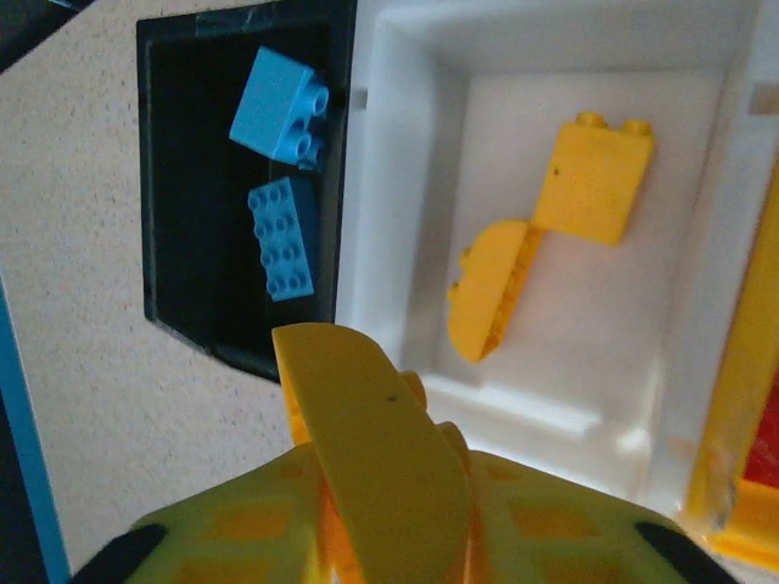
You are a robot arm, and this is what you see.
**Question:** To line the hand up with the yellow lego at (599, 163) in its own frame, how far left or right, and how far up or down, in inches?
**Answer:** In the gripper's frame, pointing the fingers straight at the yellow lego at (599, 163) calls for a shift of 2.8 in right and 1.6 in up.

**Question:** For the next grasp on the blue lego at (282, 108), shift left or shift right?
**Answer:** To line up with the blue lego at (282, 108), the gripper must shift left.

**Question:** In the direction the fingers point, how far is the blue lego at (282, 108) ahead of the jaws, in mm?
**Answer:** For the fingertips to be even with the blue lego at (282, 108), the arm must advance 102 mm.

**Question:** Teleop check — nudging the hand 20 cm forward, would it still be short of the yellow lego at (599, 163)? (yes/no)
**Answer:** no

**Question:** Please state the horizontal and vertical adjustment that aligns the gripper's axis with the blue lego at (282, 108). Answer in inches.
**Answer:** In gripper coordinates, pointing the fingers straight at the blue lego at (282, 108) calls for a shift of 1.5 in left and 2.3 in up.

